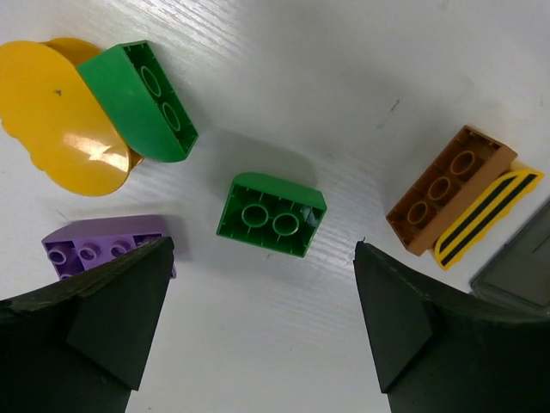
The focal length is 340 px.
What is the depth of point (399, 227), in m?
0.182
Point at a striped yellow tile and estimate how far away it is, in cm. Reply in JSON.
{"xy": [485, 215], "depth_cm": 15.9}
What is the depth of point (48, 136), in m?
0.133
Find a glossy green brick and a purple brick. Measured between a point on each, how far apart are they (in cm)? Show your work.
Glossy green brick: pixel (271, 215), depth ≈ 16.8 cm
Purple brick: pixel (94, 245), depth ≈ 17.3 cm
Offset in the image plane ≈ 9.2 cm
Depth offset = 17.3 - 16.8 = 0.5 cm
Distance = √(offset in the image plane² + depth offset²) = √(9.2² + 0.5²) = 9.2 cm
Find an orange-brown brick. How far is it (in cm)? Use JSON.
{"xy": [447, 200], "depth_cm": 16.3}
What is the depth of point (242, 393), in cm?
27.0
